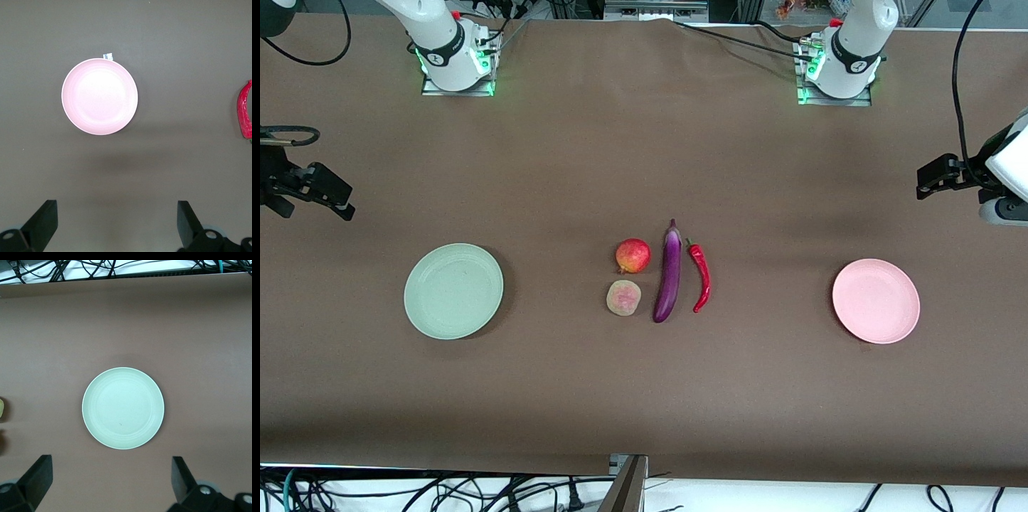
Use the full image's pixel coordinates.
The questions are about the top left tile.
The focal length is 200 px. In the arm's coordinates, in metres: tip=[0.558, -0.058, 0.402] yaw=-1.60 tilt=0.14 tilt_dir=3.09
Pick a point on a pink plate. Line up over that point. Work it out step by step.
Pink plate: pixel (99, 96)
Spot straight below the gripper: (127, 118)
Gap right in the image ≈ -0.072 m
Gap up in the image ≈ 0.058 m
Image right, in the arm's axes = (cos(yaw), sin(yaw)) = (cos(-1.60), sin(-1.60)) = (-0.029, -1.000)
Image up, in the arm's axes = (-sin(yaw), cos(yaw)) = (1.000, -0.029)
Move = gap right * image right + gap up * image up = -0.072 * (-0.029, -1.000) + 0.058 * (1.000, -0.029) = (0.060, 0.070) m
Target = tip + move = (0.558, -0.058) + (0.060, 0.070) = (0.618, 0.012) m
Distance to move = sqrt(0.060^2 + 0.070^2) = 0.092 m
Lined up to begin with (within 0.02 m)? 0.092 >= 0.02, so no
